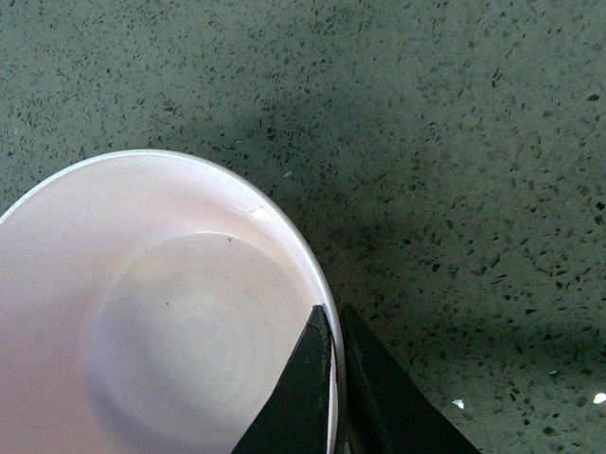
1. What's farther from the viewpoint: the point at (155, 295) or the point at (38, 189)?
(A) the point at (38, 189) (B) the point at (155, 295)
B
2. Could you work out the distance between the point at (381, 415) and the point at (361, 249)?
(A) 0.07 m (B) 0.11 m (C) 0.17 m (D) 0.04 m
A
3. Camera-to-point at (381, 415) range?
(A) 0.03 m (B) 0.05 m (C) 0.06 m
C
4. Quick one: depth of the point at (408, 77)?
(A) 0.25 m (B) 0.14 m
B
